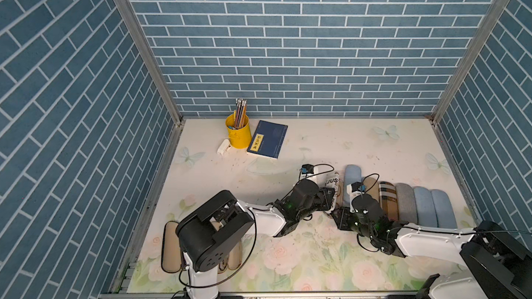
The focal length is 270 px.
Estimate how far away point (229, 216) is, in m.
0.543
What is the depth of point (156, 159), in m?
1.095
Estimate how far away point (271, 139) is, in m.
1.139
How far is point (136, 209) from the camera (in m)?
0.959
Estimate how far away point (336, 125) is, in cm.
121.6
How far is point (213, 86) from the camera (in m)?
1.134
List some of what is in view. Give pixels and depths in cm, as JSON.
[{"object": "white eraser sharpener", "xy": [225, 146], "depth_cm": 108.5}, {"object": "pencils in cup", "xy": [241, 105], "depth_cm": 104.2}, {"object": "yellow pen cup", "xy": [239, 138], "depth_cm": 106.3}, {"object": "dark blue book", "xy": [267, 139], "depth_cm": 113.5}]
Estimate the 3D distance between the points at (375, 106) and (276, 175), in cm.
55.1
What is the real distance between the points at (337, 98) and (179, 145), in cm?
69.6
